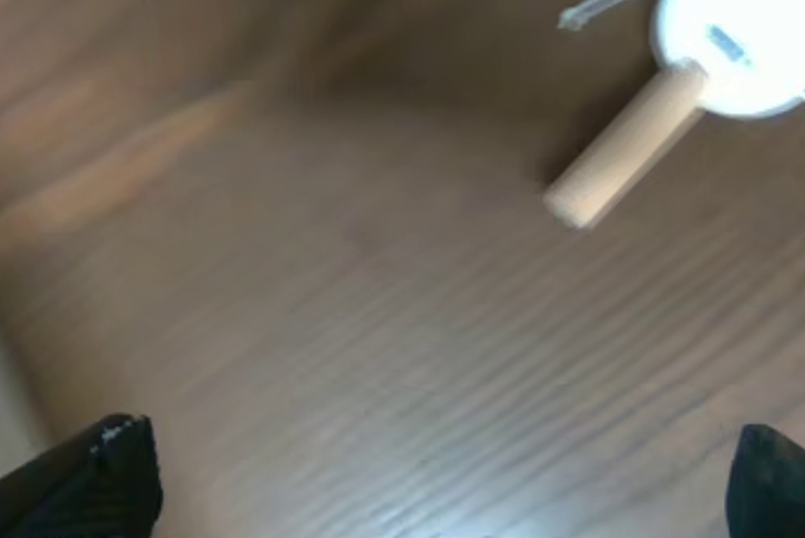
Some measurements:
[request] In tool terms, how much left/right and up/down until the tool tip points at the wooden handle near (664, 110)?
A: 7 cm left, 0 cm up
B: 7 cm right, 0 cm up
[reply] B: 7 cm right, 0 cm up
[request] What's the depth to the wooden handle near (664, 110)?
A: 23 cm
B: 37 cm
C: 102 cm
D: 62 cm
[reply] A: 23 cm
